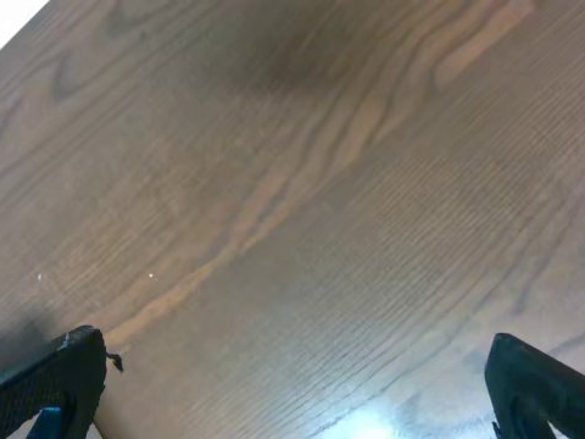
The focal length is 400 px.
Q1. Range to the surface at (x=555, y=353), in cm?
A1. about 29.9 centimeters

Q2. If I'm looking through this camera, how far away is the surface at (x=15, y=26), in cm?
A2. about 42.0 centimeters

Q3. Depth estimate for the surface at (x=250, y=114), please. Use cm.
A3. about 36.5 centimeters

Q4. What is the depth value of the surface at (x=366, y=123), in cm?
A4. about 34.3 centimeters

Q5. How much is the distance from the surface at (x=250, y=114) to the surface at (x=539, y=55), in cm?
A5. about 24.6 centimeters

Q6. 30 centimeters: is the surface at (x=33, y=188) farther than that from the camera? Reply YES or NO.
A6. YES

